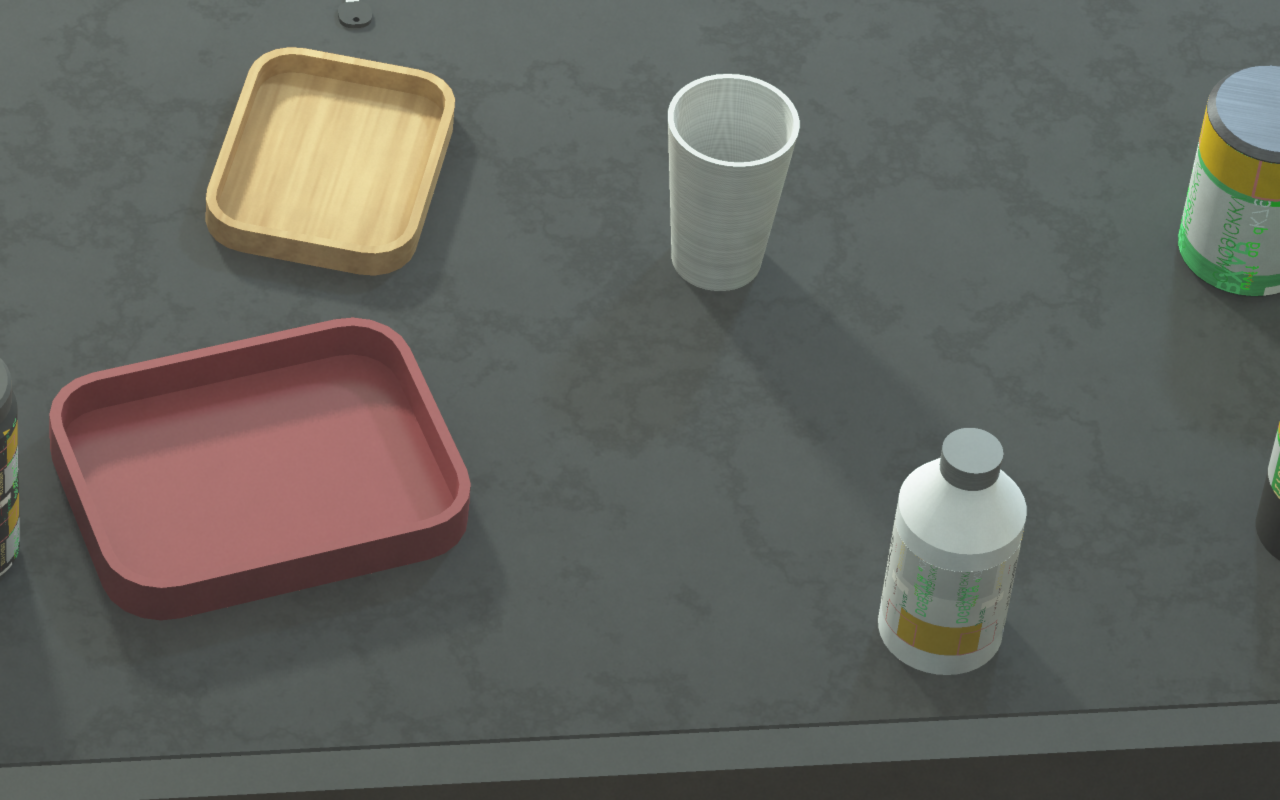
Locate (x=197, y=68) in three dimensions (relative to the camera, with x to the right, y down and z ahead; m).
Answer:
(-0.245, -0.184, 2.830)

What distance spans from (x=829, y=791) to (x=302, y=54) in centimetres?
83.2

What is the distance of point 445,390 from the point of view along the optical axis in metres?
2.68

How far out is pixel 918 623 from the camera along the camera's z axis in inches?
100.43

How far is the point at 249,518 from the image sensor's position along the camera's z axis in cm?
260.5

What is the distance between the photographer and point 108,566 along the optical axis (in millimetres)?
2550

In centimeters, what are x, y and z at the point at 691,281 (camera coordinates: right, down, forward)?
(2.8, -6.4, 274.4)

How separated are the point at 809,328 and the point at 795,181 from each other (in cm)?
11.1

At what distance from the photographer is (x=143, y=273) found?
2720 millimetres

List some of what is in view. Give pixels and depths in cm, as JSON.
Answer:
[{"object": "tray", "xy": [258, 468], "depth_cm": 262.9}]

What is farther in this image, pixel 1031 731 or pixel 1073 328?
pixel 1073 328

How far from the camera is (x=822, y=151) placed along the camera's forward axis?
2823 millimetres

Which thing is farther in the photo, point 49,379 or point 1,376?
point 49,379

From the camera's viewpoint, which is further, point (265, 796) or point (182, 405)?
point (182, 405)

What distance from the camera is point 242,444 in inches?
103.90

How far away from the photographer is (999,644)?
8.485ft

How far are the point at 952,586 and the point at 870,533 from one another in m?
0.12

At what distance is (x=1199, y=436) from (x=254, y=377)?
499 millimetres
